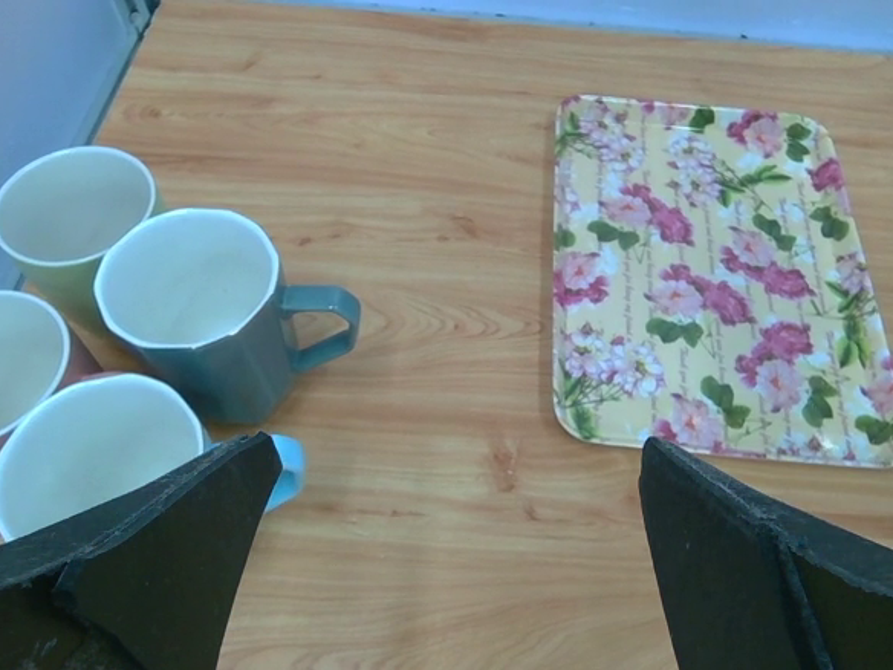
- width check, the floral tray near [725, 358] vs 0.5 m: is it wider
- no
